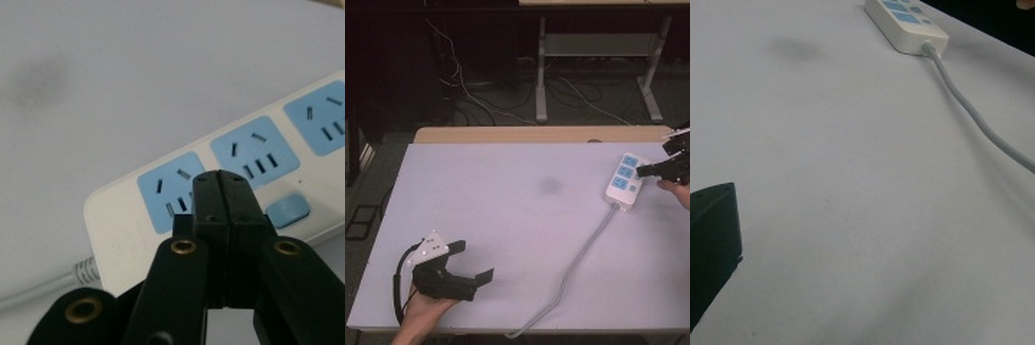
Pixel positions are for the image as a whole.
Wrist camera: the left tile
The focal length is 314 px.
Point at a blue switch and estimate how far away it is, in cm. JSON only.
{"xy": [286, 209], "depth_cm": 13.9}
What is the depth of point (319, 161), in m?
0.144
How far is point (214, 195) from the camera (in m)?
0.086
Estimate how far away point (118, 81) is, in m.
0.233
